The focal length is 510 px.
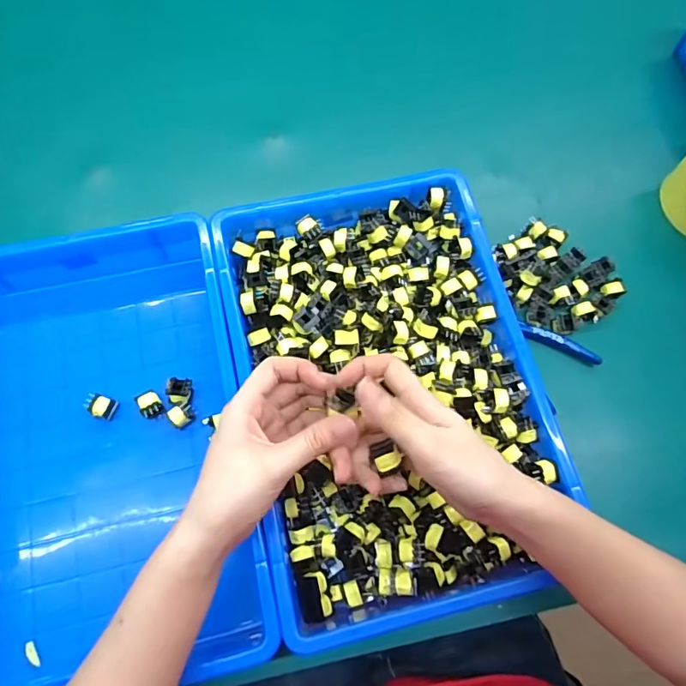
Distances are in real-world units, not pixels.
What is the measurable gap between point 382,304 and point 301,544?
209mm

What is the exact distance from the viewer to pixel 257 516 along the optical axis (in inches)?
11.74

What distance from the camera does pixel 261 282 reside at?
44.8 centimetres

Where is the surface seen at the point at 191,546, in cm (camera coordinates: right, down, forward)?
(-8.9, 11.9, 29.6)

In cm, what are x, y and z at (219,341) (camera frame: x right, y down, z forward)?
(-10.3, -0.1, 42.3)

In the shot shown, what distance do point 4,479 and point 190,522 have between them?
0.240 metres

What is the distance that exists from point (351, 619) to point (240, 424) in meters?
0.198

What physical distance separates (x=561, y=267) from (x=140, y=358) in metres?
0.422

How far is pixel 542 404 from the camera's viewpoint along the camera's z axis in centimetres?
41.2

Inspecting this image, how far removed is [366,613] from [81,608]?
229 mm

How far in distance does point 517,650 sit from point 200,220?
0.533 metres

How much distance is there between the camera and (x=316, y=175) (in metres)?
0.564

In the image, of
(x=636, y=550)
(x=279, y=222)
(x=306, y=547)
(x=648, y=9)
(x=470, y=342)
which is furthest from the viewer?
(x=648, y=9)

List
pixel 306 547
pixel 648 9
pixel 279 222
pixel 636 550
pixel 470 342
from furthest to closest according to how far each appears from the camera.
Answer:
pixel 648 9 → pixel 279 222 → pixel 470 342 → pixel 306 547 → pixel 636 550

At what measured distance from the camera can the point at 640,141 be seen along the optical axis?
57.0 cm

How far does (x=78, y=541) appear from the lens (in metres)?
0.417

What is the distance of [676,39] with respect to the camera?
1.997ft

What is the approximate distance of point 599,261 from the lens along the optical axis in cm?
50.7

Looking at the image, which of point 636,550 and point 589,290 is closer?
point 636,550

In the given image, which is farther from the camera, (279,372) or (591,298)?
(591,298)

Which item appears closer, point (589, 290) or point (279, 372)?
point (279, 372)

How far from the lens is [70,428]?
44.9 centimetres

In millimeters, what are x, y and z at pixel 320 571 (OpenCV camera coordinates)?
(-18, 178, 393)
